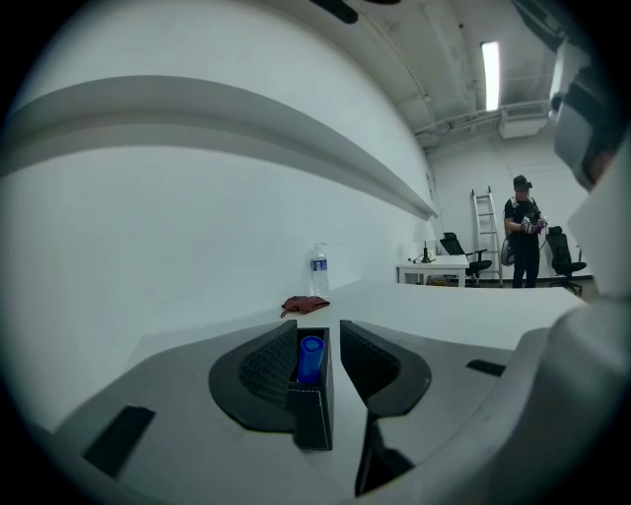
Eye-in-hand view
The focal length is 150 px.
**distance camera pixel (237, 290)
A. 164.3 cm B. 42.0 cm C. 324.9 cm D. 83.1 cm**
B.

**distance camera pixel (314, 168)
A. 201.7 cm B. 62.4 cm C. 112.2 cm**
B.

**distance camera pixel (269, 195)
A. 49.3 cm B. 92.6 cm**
A.

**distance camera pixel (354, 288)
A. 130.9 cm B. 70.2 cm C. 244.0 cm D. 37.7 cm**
B.

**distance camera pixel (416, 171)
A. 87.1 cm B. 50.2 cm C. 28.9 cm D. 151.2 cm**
D.

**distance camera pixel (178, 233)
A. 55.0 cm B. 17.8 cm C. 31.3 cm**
C.

